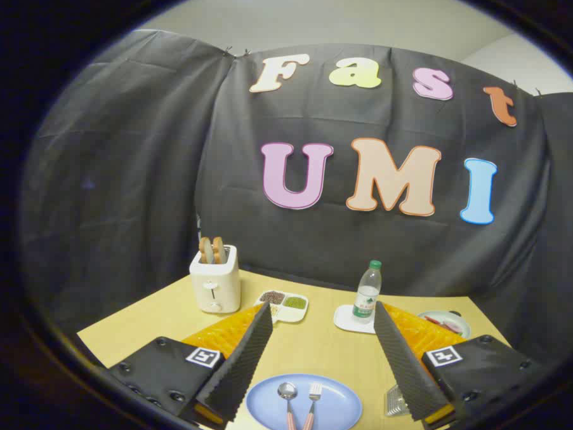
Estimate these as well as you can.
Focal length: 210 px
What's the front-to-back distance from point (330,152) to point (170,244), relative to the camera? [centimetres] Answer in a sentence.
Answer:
Subtracting the depth of point (330,152) from that of point (170,244) gives 17.8 cm.
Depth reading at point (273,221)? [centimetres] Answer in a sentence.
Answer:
The range from the camera to point (273,221) is 88.0 cm.
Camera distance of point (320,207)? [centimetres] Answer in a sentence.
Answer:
In camera coordinates, point (320,207) has a depth of 80.5 cm.
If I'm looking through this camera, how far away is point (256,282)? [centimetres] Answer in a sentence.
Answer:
From where the picture was taken, point (256,282) is about 75.9 cm away.
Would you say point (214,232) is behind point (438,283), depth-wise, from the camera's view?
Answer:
yes
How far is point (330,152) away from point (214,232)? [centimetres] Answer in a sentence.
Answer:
The straight-line distance between point (330,152) and point (214,232) is 69.2 cm.
